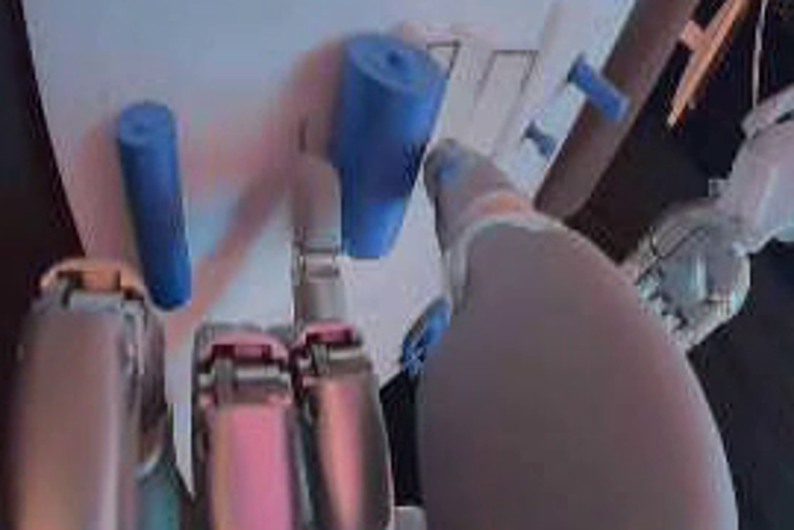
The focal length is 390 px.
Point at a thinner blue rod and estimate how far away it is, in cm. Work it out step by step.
Pixel: (151, 201)
Endpoints: (144, 101), (164, 309)
Size in the image = sqrt((164 - 144)^2 + (309 - 101)^2) = 209 px
True size: about 4.9 cm
Depth = focal length * true size / size in the image = 390 * 4.9 / 209 = 9.1 cm
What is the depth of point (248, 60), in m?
0.099
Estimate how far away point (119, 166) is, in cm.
8.8
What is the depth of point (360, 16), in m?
0.115
